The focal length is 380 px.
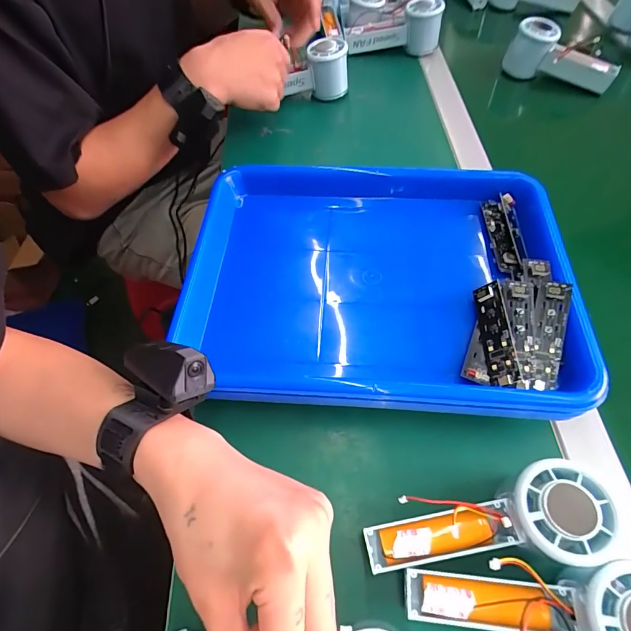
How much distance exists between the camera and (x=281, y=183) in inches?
16.41

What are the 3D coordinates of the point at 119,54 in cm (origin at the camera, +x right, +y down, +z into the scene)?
(-27.6, -36.7, 53.6)

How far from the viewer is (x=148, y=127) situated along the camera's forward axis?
1.396 feet

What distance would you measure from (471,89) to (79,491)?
117.3cm

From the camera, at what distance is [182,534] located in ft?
0.619

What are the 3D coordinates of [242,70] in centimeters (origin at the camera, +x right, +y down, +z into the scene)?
(-8.6, -28.7, 44.8)

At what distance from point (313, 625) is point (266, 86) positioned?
52.3cm

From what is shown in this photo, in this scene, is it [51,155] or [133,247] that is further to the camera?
[133,247]

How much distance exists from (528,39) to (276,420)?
2.129 feet

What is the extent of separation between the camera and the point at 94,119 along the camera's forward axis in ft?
1.428

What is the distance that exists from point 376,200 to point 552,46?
42.6cm

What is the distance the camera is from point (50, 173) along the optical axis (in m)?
0.423

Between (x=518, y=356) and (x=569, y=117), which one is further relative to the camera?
(x=569, y=117)

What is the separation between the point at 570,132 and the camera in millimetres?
713

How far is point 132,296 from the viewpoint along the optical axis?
35.72 inches

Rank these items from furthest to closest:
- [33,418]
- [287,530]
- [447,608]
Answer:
[33,418]
[447,608]
[287,530]

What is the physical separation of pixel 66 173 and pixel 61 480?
325 millimetres

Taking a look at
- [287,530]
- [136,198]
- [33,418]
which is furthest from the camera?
[136,198]

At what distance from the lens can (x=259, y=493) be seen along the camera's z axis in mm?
198

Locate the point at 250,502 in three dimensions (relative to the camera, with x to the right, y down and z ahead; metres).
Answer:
(-0.033, 0.095, 0.190)

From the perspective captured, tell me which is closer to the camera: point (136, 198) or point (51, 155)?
point (51, 155)

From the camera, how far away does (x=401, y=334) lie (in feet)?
1.079

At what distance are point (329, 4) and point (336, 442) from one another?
2.528 ft
